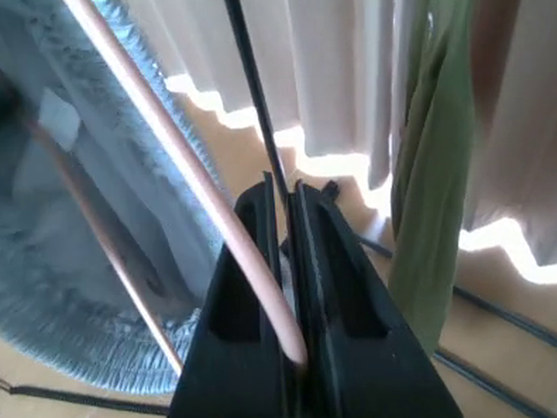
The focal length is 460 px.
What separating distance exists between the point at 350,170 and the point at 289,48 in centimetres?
40.0

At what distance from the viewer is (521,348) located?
997 mm

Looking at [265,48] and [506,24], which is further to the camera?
[265,48]

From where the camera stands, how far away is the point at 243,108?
4.165 ft

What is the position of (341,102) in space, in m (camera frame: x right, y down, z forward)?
(0.135, -0.227, 1.004)

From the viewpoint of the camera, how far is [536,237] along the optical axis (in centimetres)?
101.7

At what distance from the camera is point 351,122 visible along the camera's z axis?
1.063 metres

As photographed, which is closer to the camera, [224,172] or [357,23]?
[357,23]

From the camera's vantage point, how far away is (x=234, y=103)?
1262 mm

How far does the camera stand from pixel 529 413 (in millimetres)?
936

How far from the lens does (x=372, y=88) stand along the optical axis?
92.6 centimetres

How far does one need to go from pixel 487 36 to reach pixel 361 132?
0.404 metres

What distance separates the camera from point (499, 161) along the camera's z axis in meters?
0.893

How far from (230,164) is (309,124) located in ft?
1.136

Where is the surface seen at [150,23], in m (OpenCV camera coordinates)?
(-0.325, -0.468, 1.152)

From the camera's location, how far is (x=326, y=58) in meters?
0.908

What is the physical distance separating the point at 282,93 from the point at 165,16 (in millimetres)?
335

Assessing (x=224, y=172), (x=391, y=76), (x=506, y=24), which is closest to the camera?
(x=506, y=24)

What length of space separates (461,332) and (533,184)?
1.173 feet

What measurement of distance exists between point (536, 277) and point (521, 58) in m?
0.566

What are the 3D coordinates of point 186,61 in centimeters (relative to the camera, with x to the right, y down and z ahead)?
(-24.3, -38.8, 121.2)

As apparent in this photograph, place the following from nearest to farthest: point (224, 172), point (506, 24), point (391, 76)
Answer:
point (506, 24) < point (391, 76) < point (224, 172)

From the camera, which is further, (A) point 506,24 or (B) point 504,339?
(B) point 504,339
